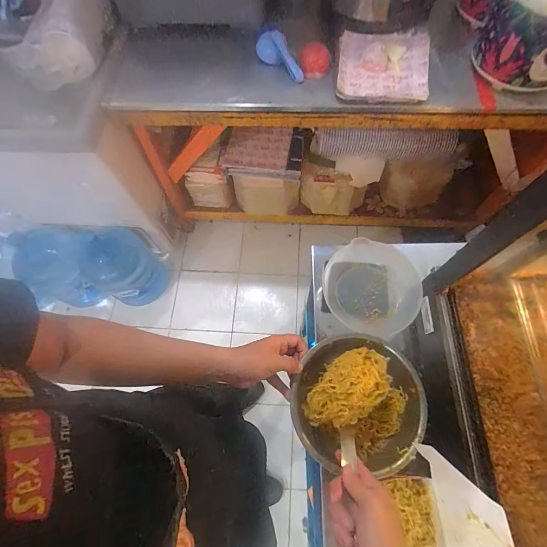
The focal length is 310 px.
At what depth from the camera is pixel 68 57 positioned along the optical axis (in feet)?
2.82

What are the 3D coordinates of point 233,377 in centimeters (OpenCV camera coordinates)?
(-5.9, 15.3, 45.4)

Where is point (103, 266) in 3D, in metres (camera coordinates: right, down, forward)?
(-0.637, -0.025, 1.164)

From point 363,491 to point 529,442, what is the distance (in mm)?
222

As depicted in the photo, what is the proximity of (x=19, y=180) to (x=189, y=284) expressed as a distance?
0.77 meters

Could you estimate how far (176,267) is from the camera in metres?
1.51

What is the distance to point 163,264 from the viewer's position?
149.7 centimetres

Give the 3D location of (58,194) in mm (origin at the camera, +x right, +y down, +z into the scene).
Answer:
(-851, -313, 1227)

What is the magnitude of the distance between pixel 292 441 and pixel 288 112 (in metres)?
1.21

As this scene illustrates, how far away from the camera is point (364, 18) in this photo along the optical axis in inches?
37.80

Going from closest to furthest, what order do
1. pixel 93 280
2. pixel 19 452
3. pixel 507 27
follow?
pixel 19 452 < pixel 507 27 < pixel 93 280

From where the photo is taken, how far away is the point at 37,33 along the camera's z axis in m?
0.84

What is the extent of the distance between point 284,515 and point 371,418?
949mm

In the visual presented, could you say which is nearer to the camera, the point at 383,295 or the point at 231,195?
the point at 383,295

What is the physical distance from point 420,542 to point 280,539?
933 mm

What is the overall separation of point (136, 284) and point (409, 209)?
118.2 cm

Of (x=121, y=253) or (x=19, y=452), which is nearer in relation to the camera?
(x=19, y=452)

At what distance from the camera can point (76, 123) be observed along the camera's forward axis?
3.222 feet

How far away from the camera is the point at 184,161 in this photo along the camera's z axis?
1107 millimetres

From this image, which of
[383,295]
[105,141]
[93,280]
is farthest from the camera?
[93,280]

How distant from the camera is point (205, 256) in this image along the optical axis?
1.52 meters

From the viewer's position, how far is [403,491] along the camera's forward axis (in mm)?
450
